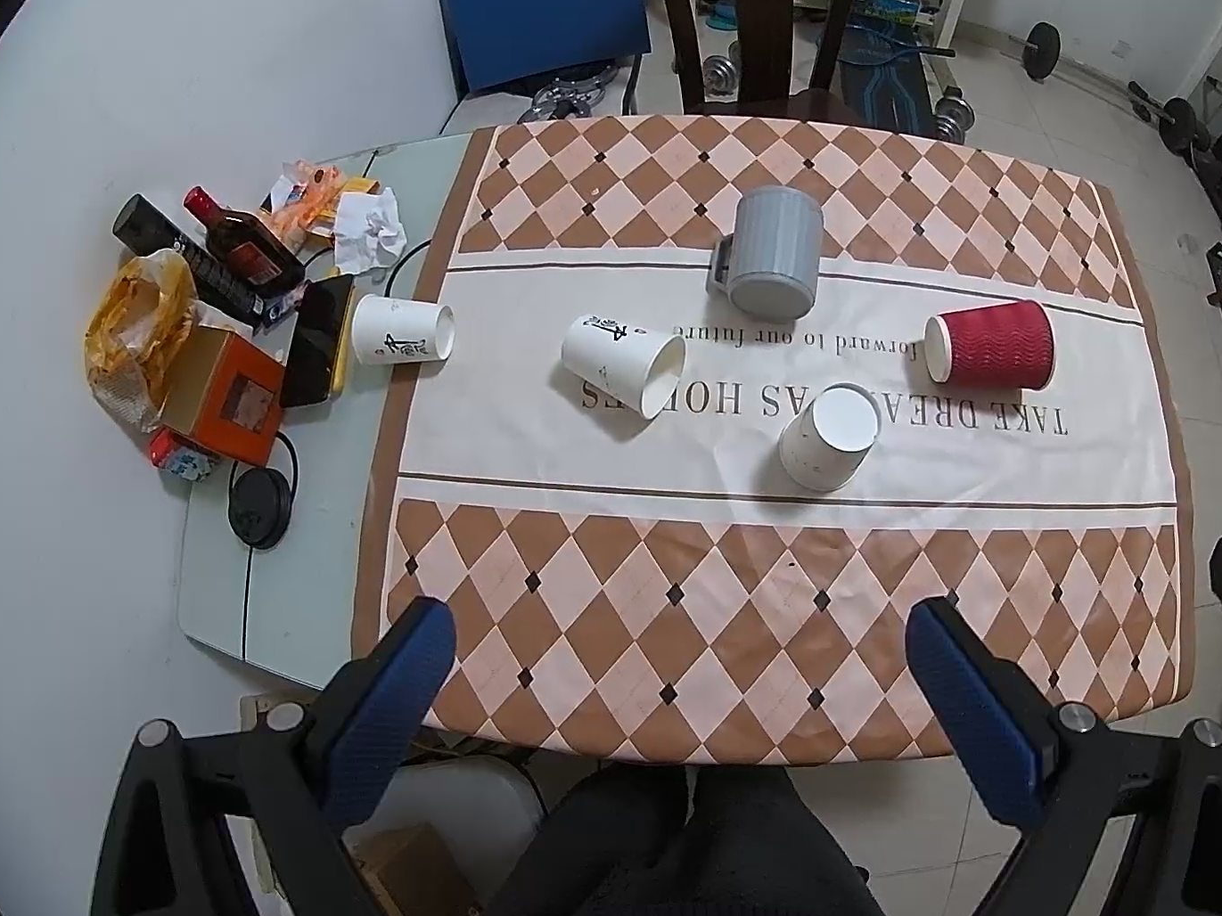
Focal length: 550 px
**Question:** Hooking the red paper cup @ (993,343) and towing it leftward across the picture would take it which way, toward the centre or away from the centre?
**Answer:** toward the centre

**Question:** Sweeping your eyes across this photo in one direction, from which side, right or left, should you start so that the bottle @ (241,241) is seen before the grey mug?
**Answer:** left

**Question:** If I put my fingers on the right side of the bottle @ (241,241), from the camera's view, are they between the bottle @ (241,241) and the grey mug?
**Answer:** yes

